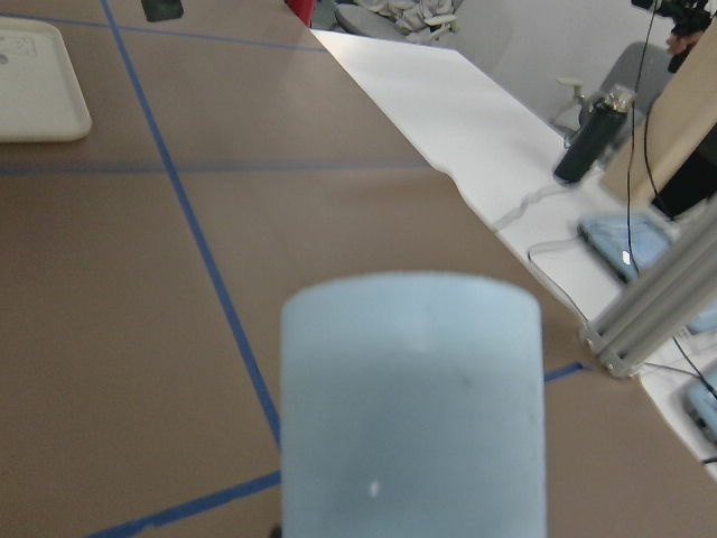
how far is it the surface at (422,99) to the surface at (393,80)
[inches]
Approximately 4.0 in.
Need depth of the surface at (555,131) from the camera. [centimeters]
Approximately 141.7 cm.
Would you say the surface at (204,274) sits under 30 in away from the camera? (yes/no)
Yes.
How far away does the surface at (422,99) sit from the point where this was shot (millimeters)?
Approximately 1292 mm.
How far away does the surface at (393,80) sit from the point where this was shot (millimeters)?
Approximately 1331 mm.
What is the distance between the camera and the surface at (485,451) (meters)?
Approximately 0.104 m.
